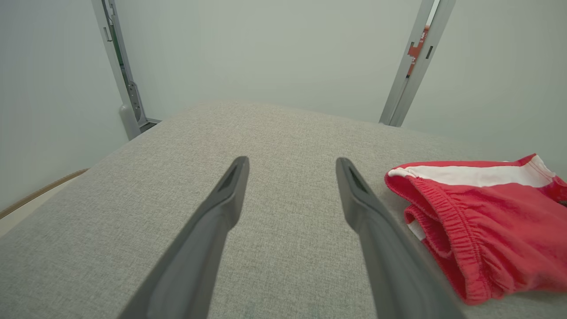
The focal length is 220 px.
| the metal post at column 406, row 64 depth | 64.8 centimeters |
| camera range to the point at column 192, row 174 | 27.1 centimeters |
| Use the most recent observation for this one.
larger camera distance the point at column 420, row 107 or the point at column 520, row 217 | The point at column 420, row 107 |
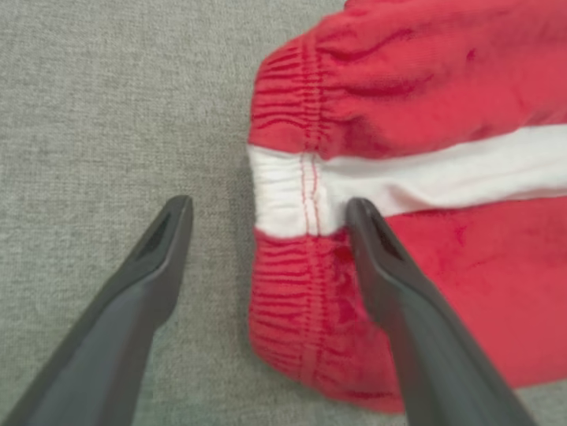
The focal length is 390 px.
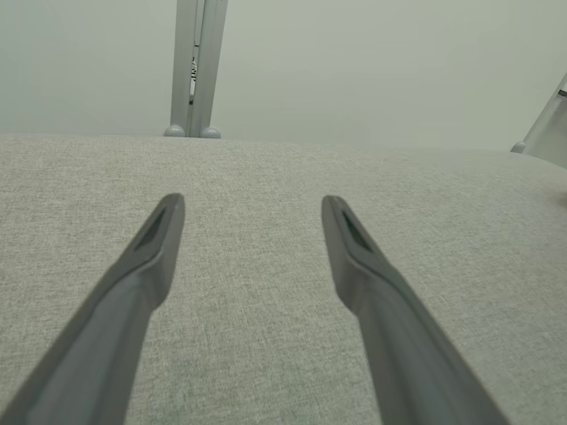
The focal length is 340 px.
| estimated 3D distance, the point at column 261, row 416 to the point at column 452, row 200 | 26.9 centimeters |
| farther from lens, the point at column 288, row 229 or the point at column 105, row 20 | The point at column 105, row 20 |
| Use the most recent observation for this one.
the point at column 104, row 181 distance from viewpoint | 23.3 centimeters |
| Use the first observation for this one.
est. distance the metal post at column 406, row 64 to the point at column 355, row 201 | 71.8 centimeters |
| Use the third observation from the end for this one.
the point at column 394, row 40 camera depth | 62.1 centimeters |
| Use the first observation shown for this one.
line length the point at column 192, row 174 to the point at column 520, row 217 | 33.4 centimeters |
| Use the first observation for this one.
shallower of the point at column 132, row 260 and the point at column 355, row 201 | The point at column 355, row 201 |
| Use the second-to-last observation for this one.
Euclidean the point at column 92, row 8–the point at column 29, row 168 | 7.3 centimeters |
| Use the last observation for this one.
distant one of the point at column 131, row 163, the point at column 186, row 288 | The point at column 131, row 163 |
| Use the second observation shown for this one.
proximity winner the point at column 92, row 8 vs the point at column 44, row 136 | The point at column 44, row 136 |
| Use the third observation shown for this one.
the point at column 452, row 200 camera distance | 33.2 centimeters |
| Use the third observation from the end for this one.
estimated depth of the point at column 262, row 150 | 31.8 centimeters |
